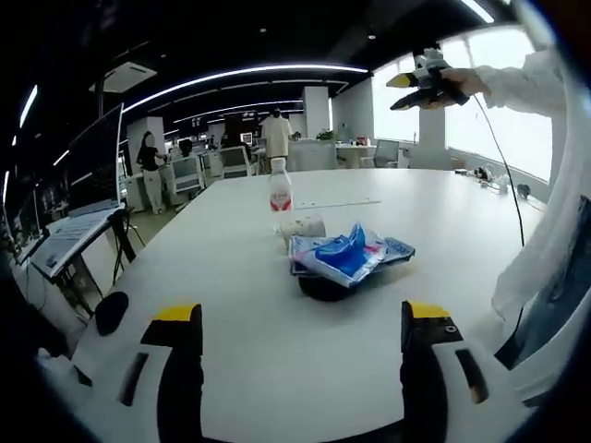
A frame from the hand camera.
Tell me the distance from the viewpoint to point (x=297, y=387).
about 5.8 inches
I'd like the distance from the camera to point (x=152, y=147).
about 99.4 inches
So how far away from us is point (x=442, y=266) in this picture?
about 11.7 inches
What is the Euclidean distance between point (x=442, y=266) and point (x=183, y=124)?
about 159.8 inches
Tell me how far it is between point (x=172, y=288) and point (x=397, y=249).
about 16.5 inches
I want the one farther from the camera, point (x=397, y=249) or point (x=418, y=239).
point (x=418, y=239)
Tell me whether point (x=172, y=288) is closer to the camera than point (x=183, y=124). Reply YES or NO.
YES
